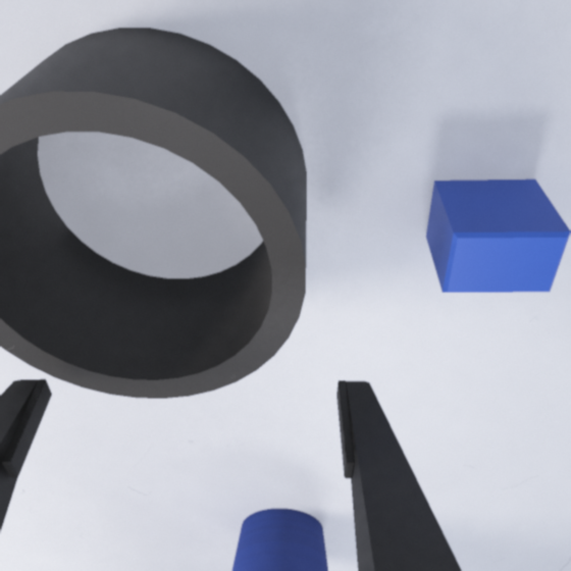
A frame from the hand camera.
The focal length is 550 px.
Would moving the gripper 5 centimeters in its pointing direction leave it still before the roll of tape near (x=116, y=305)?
no
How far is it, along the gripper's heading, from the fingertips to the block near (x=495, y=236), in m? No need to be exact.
About 0.02 meters, forward only.
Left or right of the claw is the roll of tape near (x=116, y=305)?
Left, I think.
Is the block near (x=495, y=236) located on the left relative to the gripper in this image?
no
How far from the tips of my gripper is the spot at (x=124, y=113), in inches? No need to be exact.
Distance is 3 inches.
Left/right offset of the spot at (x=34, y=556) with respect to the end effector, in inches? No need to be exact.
Best guess: 5 inches to the left.
